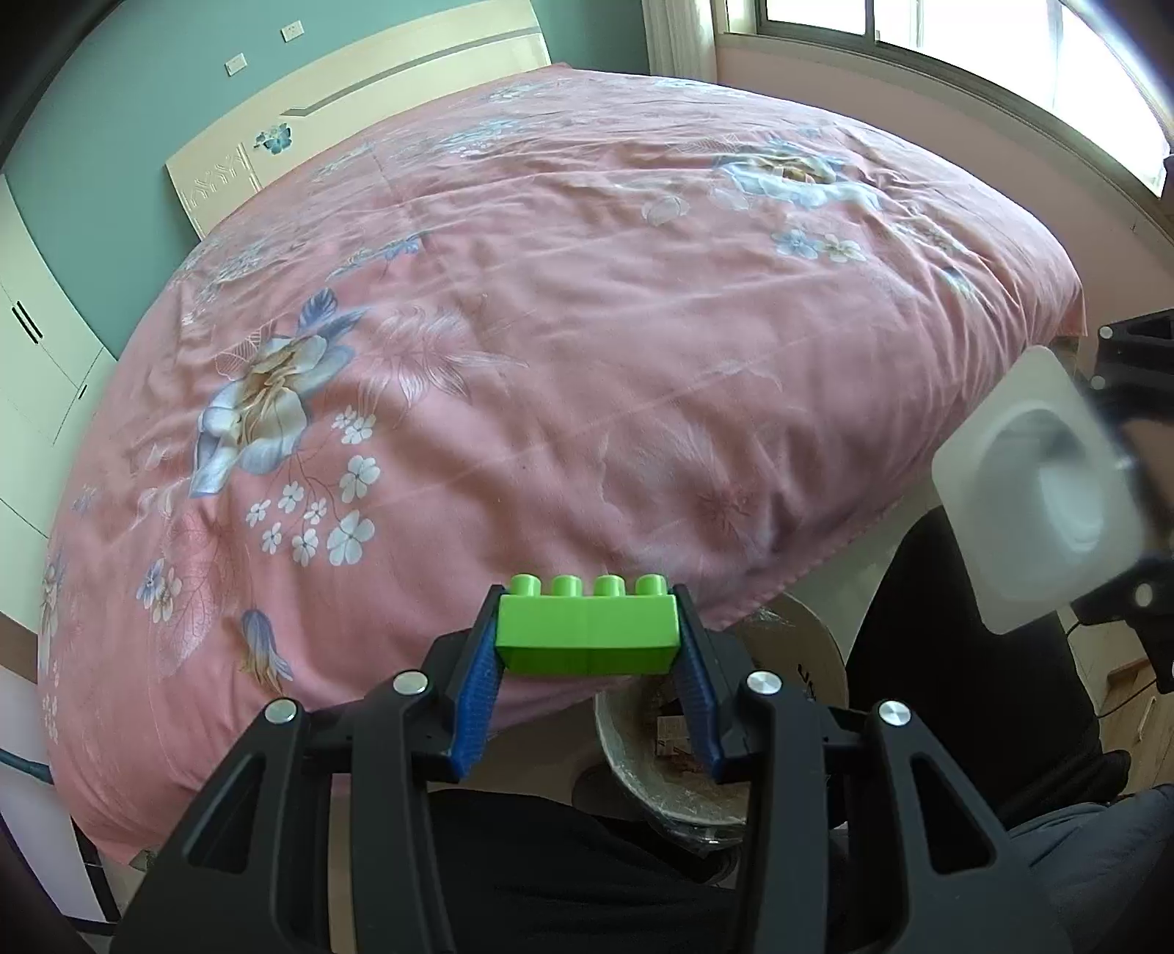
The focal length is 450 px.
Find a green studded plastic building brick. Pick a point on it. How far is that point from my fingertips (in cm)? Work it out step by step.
Where the fingertips would meet: pixel (591, 604), depth ~ 13.1 cm
Green studded plastic building brick: pixel (564, 630), depth ~ 10.0 cm
Ahead = object depth - fingertip depth = 10.0 - 13.1 = -3.1 cm
Right of the fingertips ~ -0.6 cm
Down from the fingertips ~ -0.2 cm
Total distance = sqrt(ahead**2 + right**2 + down**2) = sqrt((-3.1)**2 + (-0.6)**2 + (-0.2)**2) = 3.2 cm
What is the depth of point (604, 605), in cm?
10.5
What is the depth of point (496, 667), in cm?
9.9
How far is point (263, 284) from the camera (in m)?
0.473
